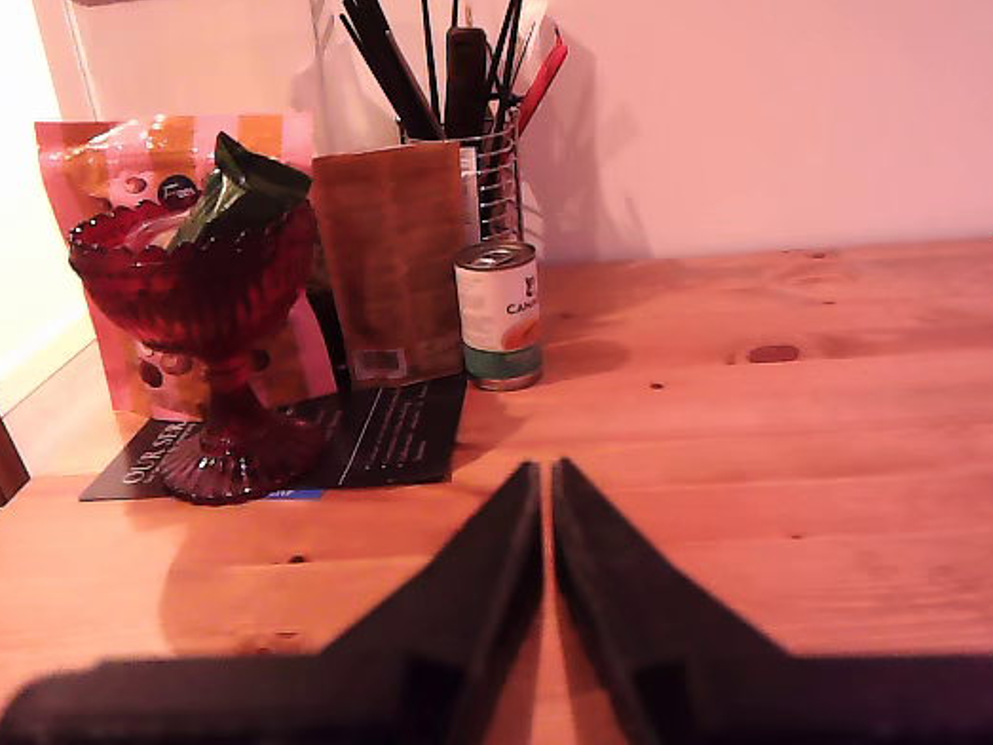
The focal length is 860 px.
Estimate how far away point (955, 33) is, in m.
0.700
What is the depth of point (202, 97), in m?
0.550
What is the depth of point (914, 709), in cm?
5.3
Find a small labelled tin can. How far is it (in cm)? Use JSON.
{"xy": [496, 270], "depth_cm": 52.5}
